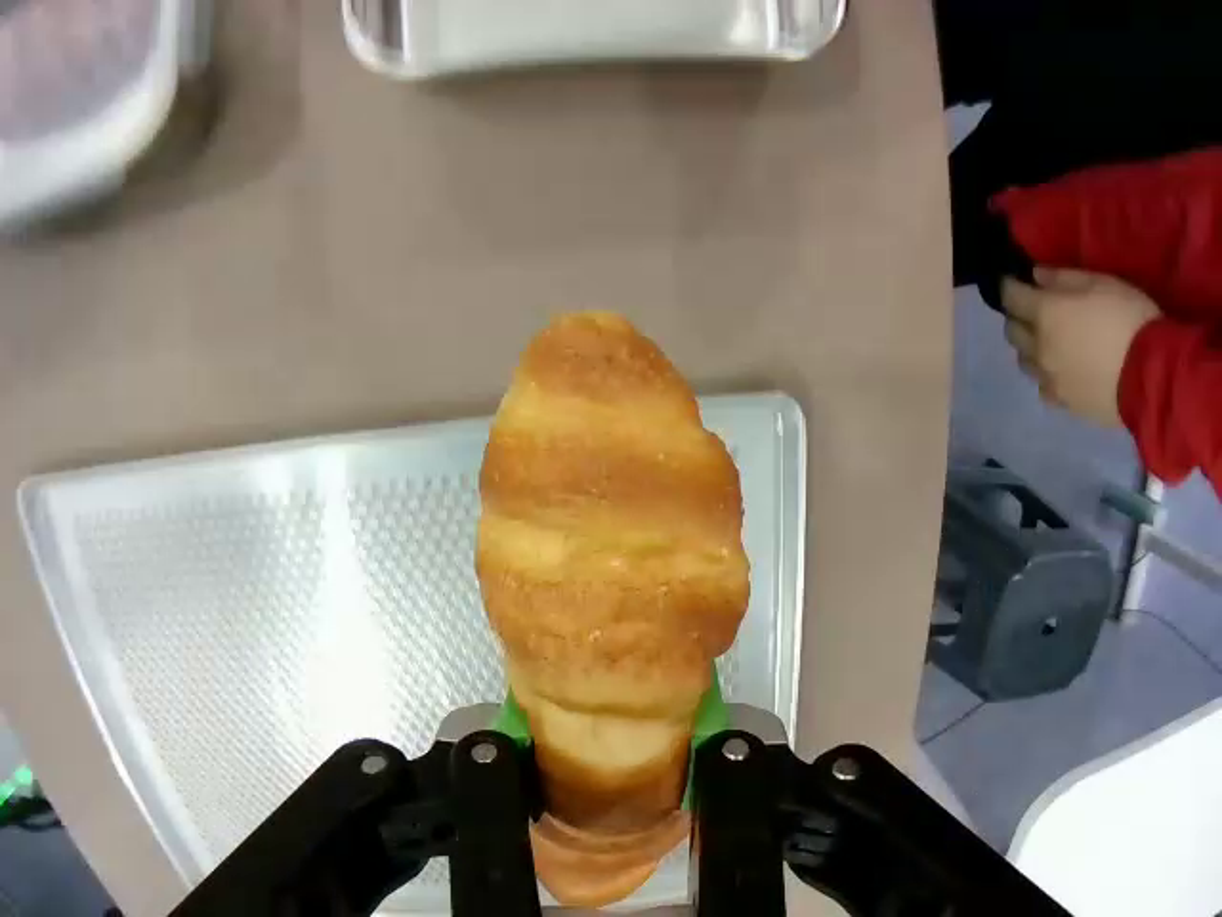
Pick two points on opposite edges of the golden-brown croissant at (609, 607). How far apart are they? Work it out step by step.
Physical span ~ 4.3 cm
Edges: (489, 621), (749, 591)
Span in the image = sqrt((749 - 489)**2 + (621 - 591)**2) = 262 px
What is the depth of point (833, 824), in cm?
9.0
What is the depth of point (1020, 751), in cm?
157.0
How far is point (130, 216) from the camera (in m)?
0.251
